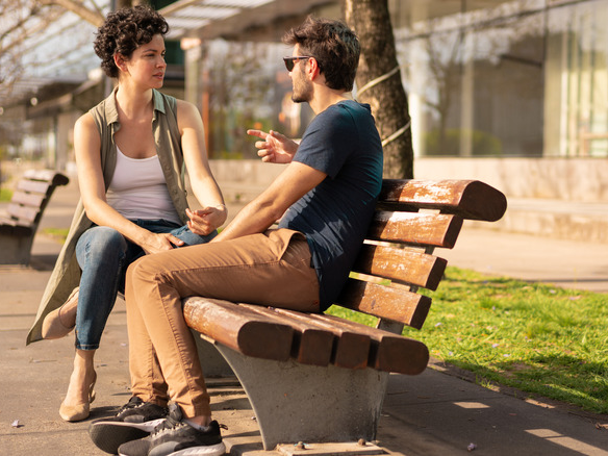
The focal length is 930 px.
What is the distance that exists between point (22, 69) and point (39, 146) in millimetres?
33838

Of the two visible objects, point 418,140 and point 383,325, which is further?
point 418,140

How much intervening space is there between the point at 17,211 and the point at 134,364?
5.89m

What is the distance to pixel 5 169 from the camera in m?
48.1

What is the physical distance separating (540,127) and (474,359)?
13788mm

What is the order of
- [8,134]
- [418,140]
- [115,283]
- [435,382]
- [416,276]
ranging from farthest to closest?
[8,134] > [418,140] > [435,382] > [115,283] > [416,276]

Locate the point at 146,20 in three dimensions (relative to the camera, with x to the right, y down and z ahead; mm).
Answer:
(-667, -878, 3925)

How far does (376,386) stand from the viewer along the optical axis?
309 cm

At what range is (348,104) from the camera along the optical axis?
3.20 meters

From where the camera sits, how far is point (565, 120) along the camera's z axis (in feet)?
56.6

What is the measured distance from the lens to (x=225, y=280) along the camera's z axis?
3095mm

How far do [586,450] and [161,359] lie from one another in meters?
1.50

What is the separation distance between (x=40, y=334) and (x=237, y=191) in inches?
683

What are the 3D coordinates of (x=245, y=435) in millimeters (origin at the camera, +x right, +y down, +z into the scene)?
(-210, 742, 3313)

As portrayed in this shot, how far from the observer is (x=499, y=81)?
61.9ft

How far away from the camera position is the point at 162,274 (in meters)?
3.06

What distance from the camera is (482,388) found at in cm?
415

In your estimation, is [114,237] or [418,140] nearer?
[114,237]

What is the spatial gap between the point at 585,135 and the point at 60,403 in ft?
47.3

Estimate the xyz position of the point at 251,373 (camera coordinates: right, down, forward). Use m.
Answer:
(-0.16, 0.45, 2.89)

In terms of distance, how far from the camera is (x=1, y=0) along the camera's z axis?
23.4m

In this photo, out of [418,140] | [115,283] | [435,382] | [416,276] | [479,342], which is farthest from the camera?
[418,140]

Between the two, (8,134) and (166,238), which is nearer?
(166,238)
